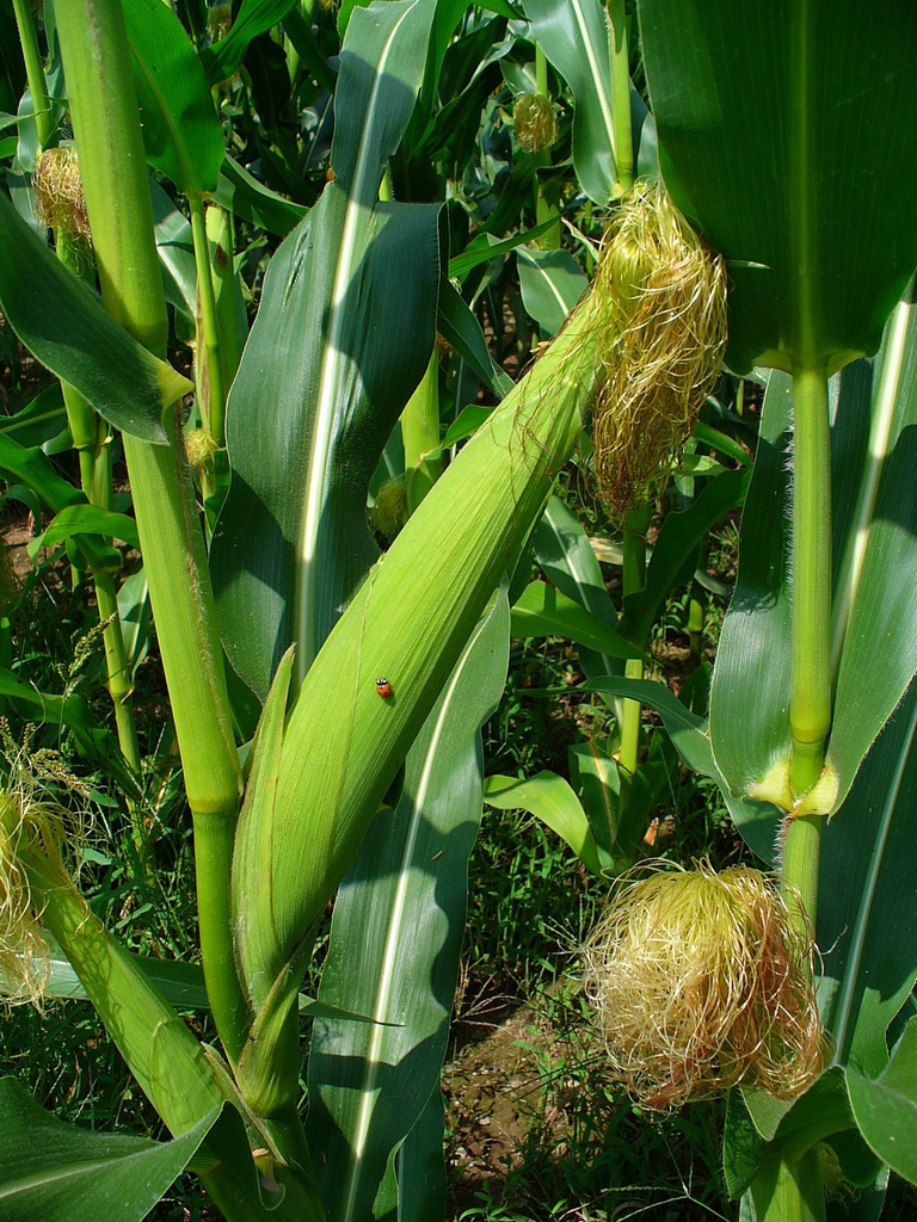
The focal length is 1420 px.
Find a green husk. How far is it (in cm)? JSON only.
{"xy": [416, 665], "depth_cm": 45.3}
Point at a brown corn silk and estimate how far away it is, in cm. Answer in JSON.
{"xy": [652, 343], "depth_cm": 43.2}
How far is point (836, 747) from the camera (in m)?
0.48
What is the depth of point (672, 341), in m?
0.43
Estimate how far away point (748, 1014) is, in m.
0.46
